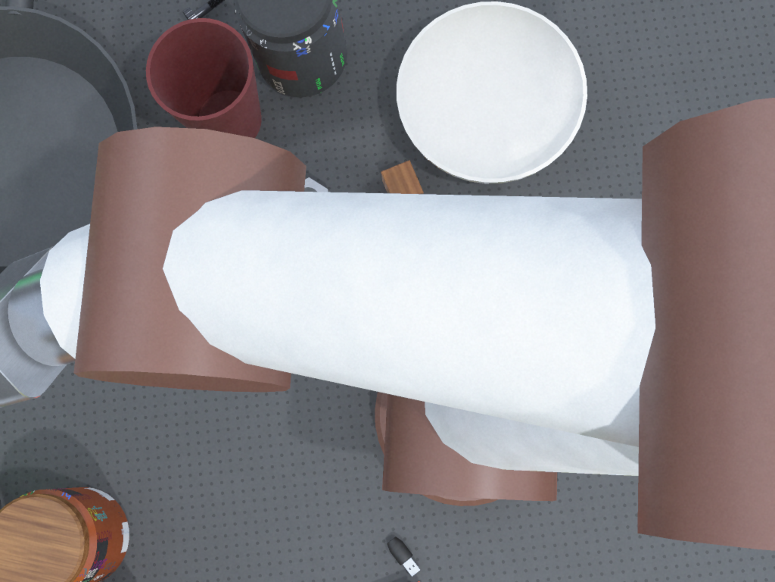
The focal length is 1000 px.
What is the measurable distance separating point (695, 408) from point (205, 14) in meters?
0.70

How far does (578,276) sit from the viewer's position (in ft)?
1.00

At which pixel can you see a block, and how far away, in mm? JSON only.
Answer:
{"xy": [401, 179], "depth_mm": 812}

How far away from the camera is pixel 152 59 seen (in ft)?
2.46

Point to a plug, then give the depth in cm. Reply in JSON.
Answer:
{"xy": [403, 555], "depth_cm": 77.6}

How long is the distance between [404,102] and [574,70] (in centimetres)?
14.1

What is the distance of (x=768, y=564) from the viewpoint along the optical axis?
0.78 meters

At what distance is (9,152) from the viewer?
2.808 feet

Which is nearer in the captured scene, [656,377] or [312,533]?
[656,377]

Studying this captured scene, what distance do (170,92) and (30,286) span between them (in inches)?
11.46

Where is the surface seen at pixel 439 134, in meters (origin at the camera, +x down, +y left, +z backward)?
(-0.131, -0.043, -0.838)

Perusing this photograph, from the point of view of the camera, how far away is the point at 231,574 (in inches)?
31.16

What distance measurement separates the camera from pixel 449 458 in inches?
22.16

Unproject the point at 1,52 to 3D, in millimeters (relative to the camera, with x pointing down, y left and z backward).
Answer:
(-206, 334, -867)

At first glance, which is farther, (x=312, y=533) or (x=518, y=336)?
(x=312, y=533)

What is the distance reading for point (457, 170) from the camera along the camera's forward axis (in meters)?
0.81

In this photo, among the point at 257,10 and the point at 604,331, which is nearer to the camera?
the point at 604,331

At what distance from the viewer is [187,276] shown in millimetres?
442

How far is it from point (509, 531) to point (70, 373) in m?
0.38
